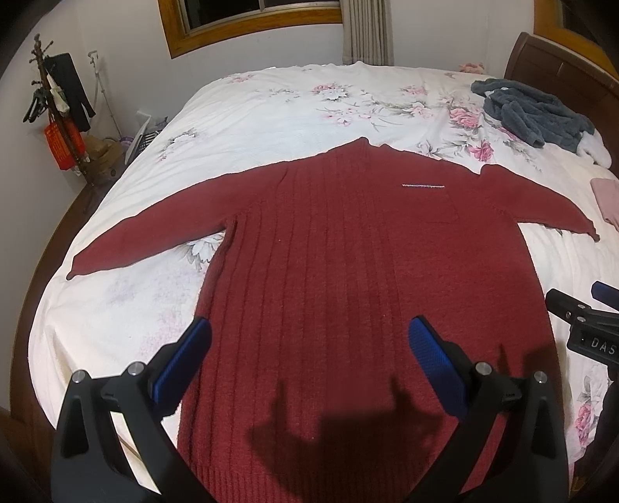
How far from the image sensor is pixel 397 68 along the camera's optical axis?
3.214 ft

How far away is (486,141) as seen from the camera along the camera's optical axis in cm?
44.1

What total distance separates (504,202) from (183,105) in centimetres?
236.9

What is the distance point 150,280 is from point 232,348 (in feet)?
0.585

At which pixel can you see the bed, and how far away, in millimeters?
[269, 99], 787 millimeters

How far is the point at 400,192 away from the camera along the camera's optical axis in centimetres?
38.0

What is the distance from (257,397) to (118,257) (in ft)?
1.165

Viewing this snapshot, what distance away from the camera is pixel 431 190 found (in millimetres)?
378

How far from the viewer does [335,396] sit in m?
0.201

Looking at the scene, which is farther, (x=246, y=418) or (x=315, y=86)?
(x=315, y=86)

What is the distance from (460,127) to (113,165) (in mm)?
2538

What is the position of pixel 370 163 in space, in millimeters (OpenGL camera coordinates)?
(119, 171, -436)

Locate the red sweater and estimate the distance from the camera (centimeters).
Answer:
(348, 270), 28.8 centimeters

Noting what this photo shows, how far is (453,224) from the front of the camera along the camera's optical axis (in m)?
0.322

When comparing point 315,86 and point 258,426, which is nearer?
point 258,426

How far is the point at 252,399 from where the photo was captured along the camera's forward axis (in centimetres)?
20.4

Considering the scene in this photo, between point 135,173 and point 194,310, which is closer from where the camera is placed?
point 194,310

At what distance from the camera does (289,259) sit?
11.97 inches

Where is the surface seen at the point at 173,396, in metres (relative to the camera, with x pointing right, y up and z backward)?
(-0.050, -0.053, -0.065)
